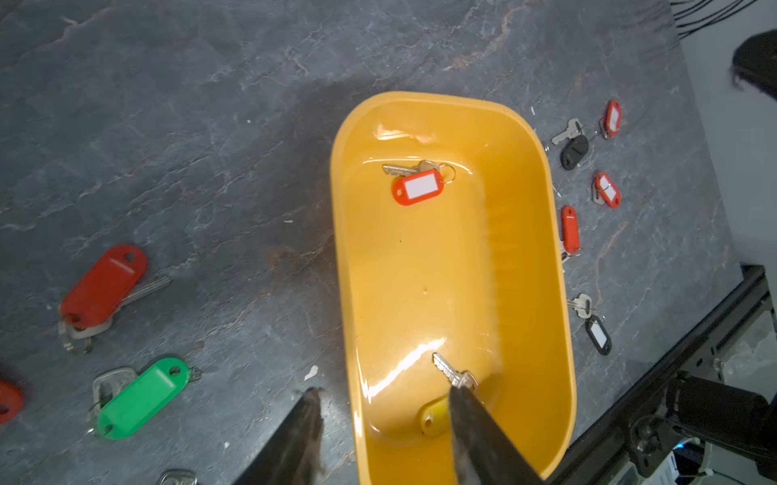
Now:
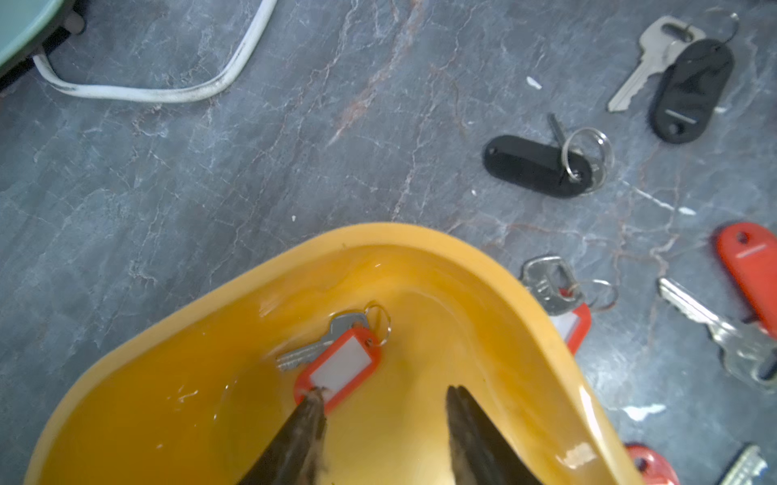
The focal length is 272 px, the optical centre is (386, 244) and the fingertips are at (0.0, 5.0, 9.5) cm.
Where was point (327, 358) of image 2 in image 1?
[416, 178]
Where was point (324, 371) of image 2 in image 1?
[412, 184]
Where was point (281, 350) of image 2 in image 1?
[387, 162]
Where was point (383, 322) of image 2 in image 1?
[450, 174]
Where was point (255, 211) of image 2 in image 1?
[390, 76]
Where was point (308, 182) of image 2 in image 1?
[426, 82]
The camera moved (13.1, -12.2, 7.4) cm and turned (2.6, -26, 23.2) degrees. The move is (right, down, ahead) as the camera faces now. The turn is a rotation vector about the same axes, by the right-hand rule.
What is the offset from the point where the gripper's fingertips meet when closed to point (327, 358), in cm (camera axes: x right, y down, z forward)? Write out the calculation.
In image 1: (416, 178)
Lens distortion: small
Without the rotation = (416, 178) rotated by (-2.6, 26, -23.2) degrees = (520, 148)
Disparity in y = 148 - 358 = -210 px
Pixels from centre = 148 - 244 = -96 px
Depth = (focal length × move down - pixels from centre × move ahead) / disparity = (272 × (-12.2) - (-96) × 7.4) / (-210) = (-3318.4 - (-710.4)) / (-210) = -2608 / (-210) = 12.4 cm
Right of the camera ≈ -2.7 cm
Down from the camera ≈ 4.9 cm
Offset = (right, down, depth) - fingertips = (-2.7, 4.9, 12.4) - (0.0, 5.0, 9.5) = (-2.7, -0.1, 2.9) cm
Between the fingers? no
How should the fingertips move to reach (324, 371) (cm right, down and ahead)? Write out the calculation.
In image 1: (412, 184)
Lens distortion: small
Without the rotation = (412, 184) rotated by (-2.6, 26, -23.2) degrees = (518, 156)
Disparity in y = 156 - 371 = -215 px
Pixels from centre = 156 - 244 = -88 px
Depth = (focal length × move down - pixels from centre × move ahead) / disparity = (272 × (-12.2) - (-88) × 7.4) / (-215) = (-3318.4 - (-651.2)) / (-215) = -2667.2 / (-215) = 12.4 cm
Right of the camera ≈ -2.8 cm
Down from the camera ≈ 5.4 cm
Offset = (right, down, depth) - fingertips = (-2.8, 5.4, 12.4) - (0.0, 5.0, 9.5) = (-2.8, 0.4, 2.9) cm
Between the fingers? no
